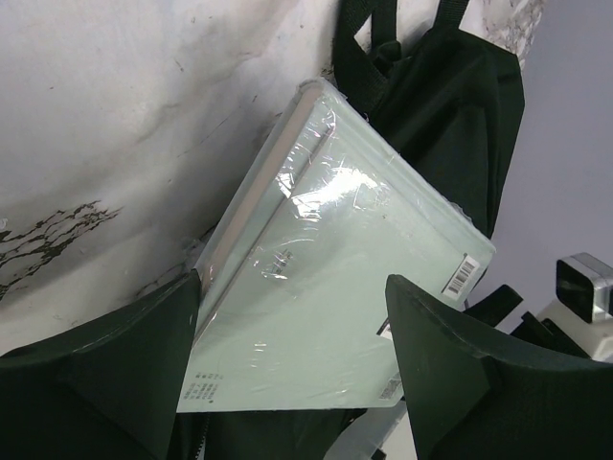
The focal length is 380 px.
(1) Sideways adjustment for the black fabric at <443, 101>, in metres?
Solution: right: 0.092 metres
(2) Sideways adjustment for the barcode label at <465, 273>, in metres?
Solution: right: 0.110 metres
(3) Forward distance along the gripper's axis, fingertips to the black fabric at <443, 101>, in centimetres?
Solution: 13.6 centimetres
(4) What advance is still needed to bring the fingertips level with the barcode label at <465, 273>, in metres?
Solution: 0.059 metres
